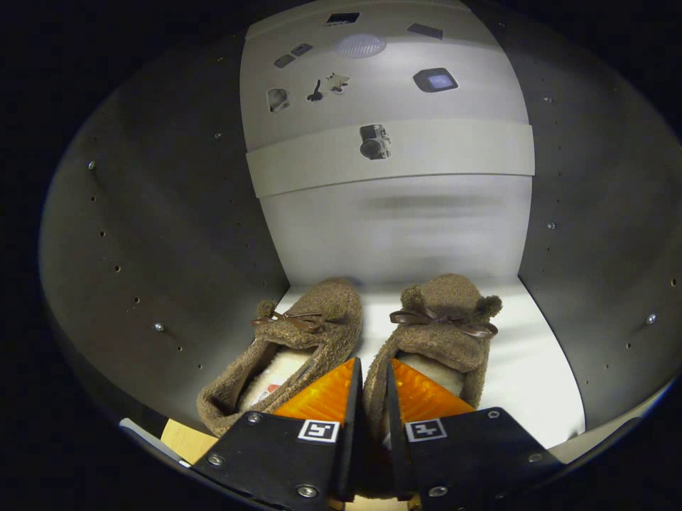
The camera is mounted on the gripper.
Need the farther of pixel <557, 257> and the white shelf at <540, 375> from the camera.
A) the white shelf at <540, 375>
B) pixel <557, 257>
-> B
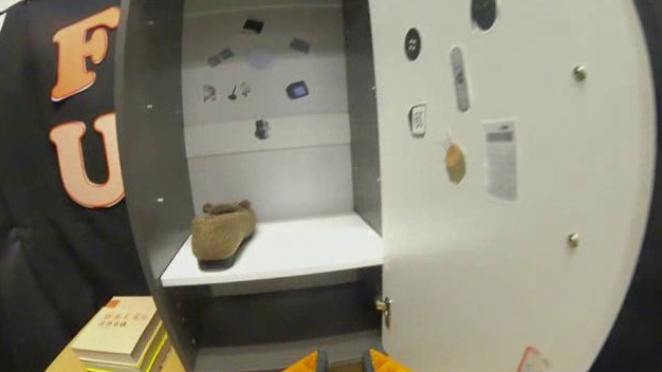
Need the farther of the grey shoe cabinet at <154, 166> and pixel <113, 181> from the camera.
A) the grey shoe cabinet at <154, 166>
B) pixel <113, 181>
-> B
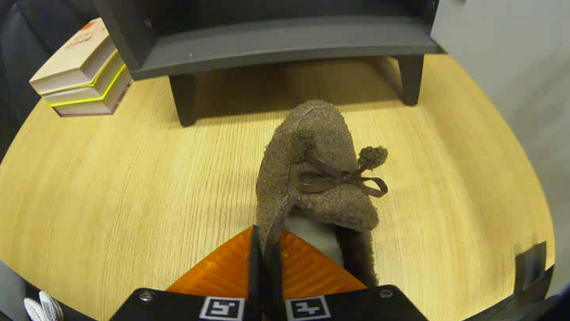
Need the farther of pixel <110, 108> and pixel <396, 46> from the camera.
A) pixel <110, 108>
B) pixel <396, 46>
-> A
